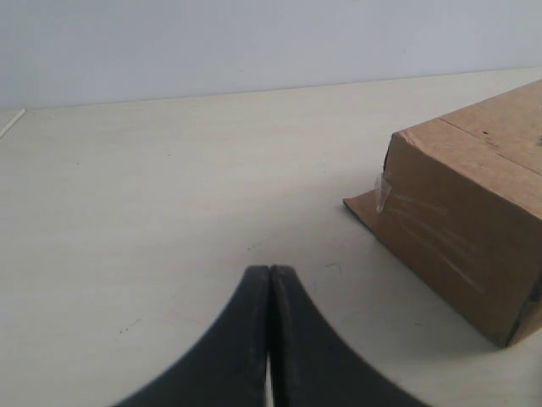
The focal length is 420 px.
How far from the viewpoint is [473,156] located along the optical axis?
0.286 m

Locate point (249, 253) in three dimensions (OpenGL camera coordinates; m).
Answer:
(-0.018, -0.062, -0.371)

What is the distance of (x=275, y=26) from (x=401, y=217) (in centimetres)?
39.2

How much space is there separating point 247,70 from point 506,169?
0.456 meters

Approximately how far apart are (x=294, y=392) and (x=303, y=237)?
1.059 feet

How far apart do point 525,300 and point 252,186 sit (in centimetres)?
27.5

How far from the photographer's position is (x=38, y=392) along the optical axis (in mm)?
280

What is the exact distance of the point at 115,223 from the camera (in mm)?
421

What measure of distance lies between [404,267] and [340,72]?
40.3 cm

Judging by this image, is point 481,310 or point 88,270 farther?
point 88,270

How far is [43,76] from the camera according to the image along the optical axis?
63.8cm

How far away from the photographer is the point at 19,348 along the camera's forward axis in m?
0.308

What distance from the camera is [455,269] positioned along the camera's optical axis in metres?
0.294

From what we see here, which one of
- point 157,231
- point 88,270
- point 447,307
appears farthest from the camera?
point 157,231

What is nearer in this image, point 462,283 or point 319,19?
point 462,283

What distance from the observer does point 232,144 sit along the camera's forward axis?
53.5cm

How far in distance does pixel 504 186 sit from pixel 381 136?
0.910 ft

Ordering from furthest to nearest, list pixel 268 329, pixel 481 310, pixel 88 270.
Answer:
pixel 88 270 > pixel 481 310 > pixel 268 329

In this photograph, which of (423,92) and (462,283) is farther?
(423,92)

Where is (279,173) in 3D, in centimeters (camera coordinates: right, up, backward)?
(1.1, 1.3, -47.3)

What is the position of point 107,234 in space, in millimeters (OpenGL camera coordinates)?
(-157, -48, -407)

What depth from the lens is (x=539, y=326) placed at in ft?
0.934

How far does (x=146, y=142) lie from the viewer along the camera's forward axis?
557 mm
